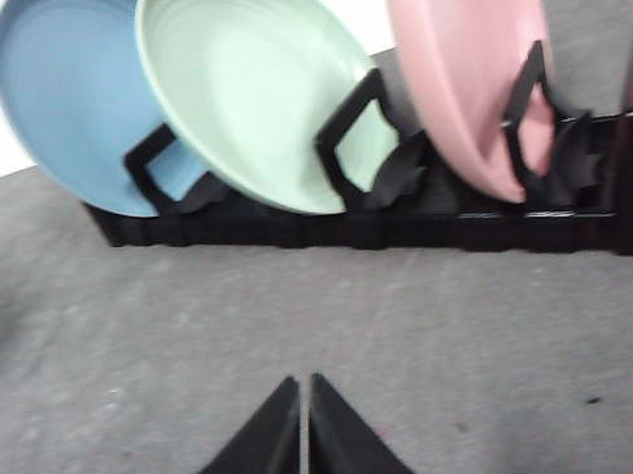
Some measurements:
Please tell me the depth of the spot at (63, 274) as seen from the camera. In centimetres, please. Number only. 48.3
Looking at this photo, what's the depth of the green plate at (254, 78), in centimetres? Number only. 41.0
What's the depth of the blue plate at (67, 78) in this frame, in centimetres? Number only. 45.2
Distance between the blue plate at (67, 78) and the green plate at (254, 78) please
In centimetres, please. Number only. 15.6
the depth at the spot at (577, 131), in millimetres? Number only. 359
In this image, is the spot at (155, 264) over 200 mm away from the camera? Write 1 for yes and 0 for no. 1
